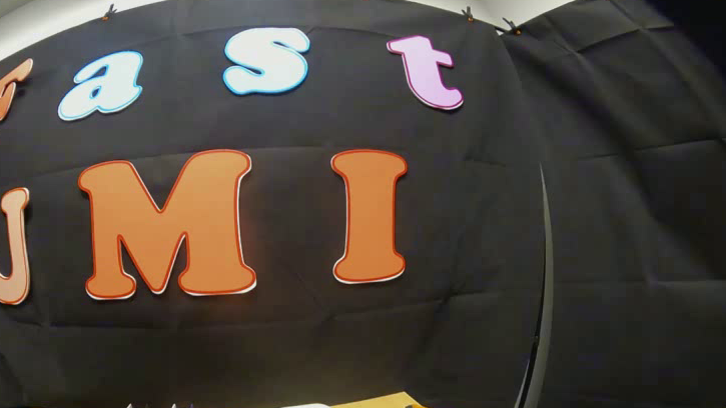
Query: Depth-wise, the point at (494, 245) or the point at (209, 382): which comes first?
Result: point at (209, 382)
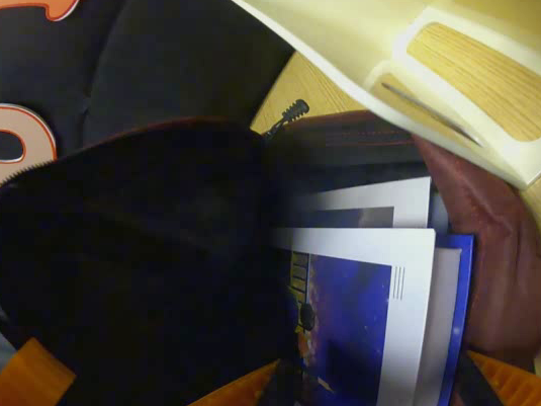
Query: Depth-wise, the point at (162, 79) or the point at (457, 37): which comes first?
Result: point at (457, 37)
